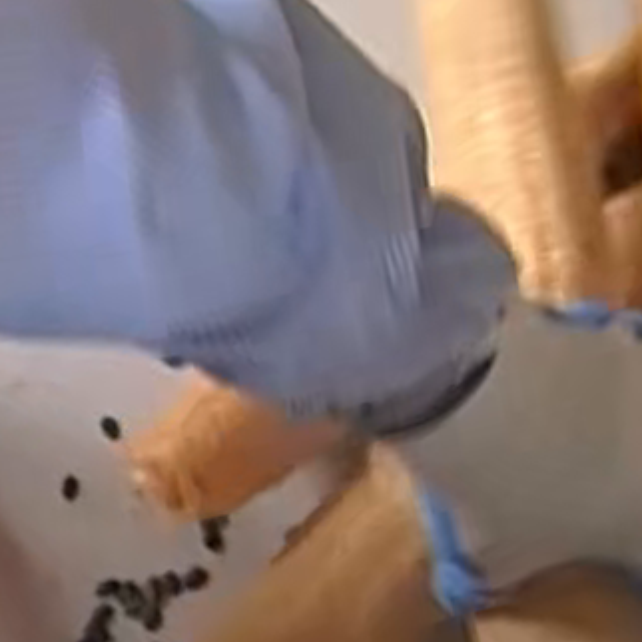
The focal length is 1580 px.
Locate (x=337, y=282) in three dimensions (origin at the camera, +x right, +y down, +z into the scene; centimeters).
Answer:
(0.4, -1.0, 40.4)

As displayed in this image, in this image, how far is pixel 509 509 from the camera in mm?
486

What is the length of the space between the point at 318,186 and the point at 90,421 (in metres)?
0.393

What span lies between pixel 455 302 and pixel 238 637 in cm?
29.3

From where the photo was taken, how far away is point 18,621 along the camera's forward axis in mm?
748

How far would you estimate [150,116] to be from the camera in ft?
1.188

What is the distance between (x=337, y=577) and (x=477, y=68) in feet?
0.720

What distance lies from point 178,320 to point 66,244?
0.043 meters

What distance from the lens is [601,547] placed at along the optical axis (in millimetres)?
509

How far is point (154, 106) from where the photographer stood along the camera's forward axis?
362mm

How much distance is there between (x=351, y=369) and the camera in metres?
0.418

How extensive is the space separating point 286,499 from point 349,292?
37.1cm

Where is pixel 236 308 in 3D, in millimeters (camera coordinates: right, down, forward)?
(-21, -3, 401)

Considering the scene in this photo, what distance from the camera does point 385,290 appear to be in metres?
0.411

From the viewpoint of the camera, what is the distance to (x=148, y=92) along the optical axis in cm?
36.0

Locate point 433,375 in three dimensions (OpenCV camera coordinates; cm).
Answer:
(3.1, 1.5, 43.3)

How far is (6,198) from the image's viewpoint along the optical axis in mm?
331
